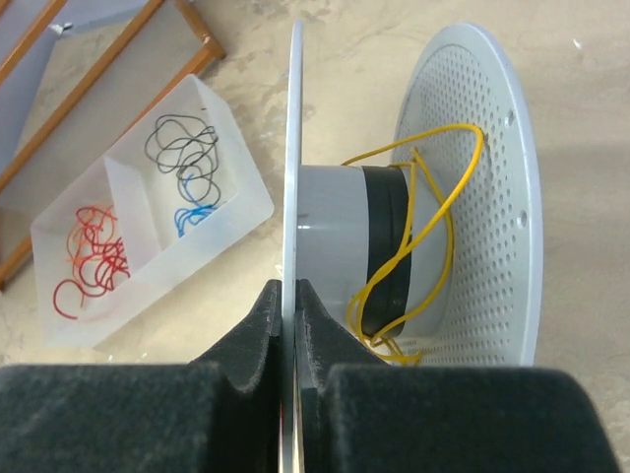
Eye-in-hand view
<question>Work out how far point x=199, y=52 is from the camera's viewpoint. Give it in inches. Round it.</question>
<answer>20</answer>
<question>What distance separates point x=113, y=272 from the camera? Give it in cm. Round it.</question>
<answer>49</answer>
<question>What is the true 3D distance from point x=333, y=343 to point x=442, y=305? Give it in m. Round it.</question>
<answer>0.10</answer>
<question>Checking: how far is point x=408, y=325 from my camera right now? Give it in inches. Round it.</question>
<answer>7</answer>
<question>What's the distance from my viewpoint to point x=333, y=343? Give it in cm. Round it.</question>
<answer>9</answer>
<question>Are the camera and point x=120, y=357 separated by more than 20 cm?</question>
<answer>Yes</answer>
